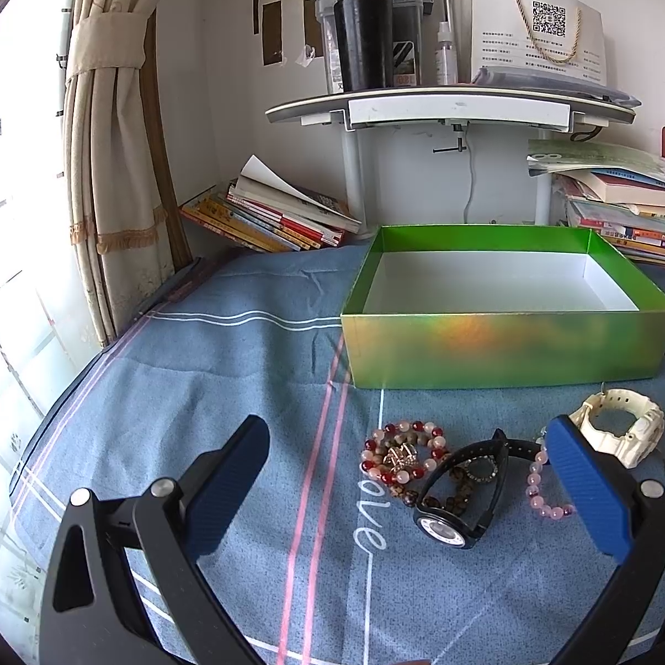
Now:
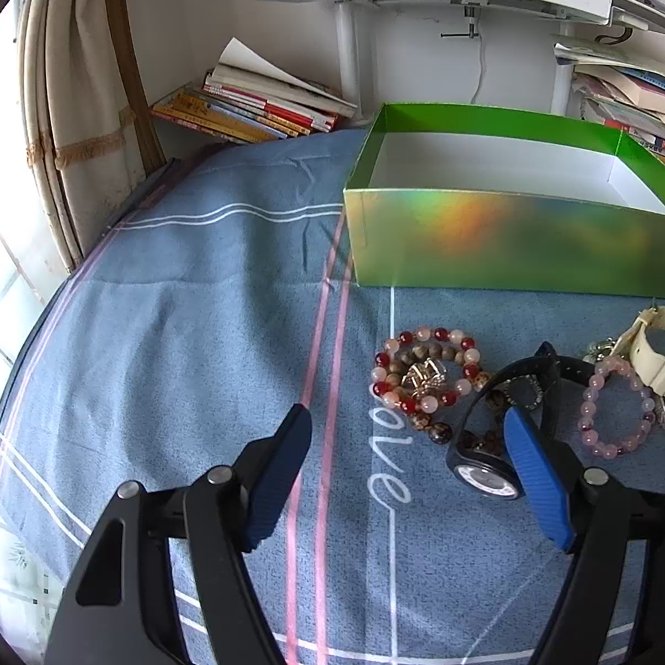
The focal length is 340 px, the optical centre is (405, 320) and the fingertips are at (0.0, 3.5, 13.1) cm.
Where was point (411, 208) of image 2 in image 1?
[397, 328]
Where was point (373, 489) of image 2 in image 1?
[357, 538]
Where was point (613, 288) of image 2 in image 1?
[572, 378]
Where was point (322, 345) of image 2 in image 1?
[324, 432]
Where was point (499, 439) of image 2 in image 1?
[458, 503]
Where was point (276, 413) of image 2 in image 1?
[287, 479]
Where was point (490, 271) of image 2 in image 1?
[460, 374]
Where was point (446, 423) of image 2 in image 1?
[415, 491]
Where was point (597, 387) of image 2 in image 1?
[542, 462]
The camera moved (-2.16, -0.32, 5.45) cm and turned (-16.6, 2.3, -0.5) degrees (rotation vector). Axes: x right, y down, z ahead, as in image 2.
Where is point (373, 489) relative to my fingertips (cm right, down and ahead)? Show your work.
Same point in image 1: (357, 538)
Lens distortion: too large to triangulate
Estimated depth ≈ 14.0 cm
Right of the camera ≈ -1.5 cm
Down from the camera ≈ 7.6 cm
Offset = (right, down, depth) - fingertips = (-1.5, 7.6, 14.0) - (0.0, 3.5, 13.1) = (-1.5, 4.1, 0.9) cm
Would closing now pinch that exact spot? no
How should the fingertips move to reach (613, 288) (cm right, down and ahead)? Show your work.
Same point in image 1: (572, 378)
Lens distortion: too large to triangulate
Estimated depth ≈ 20.7 cm
Right of the camera ≈ 14.7 cm
Down from the camera ≈ -2.2 cm
Offset = (right, down, depth) - fingertips = (14.7, -2.2, 20.7) - (0.0, 3.5, 13.1) = (14.7, -5.7, 7.6) cm
Would closing now pinch that exact spot? no
